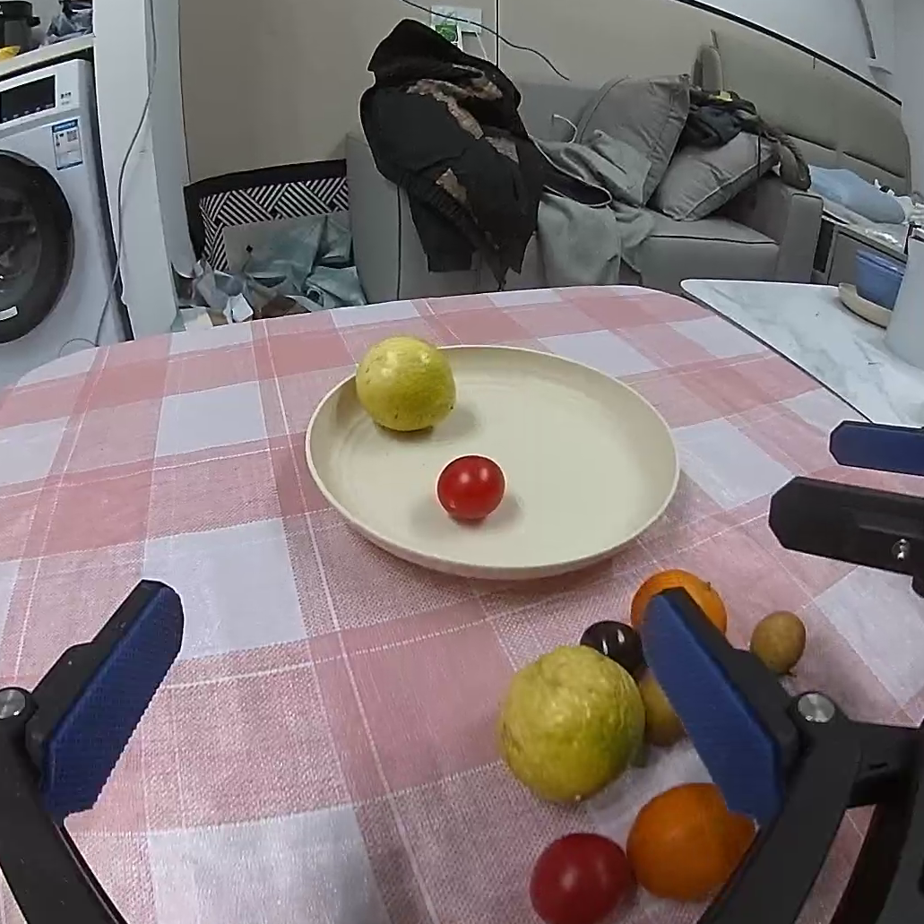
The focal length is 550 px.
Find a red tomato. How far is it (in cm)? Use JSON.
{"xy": [471, 488], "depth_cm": 24.9}
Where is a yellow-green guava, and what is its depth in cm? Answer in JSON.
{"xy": [406, 385], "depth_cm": 29.0}
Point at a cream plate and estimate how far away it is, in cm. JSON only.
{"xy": [597, 439], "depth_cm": 31.8}
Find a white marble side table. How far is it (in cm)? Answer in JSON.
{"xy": [812, 341], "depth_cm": 69.8}
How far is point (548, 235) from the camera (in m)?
1.156
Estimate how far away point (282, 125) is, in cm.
161.2
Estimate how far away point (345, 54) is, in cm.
153.7
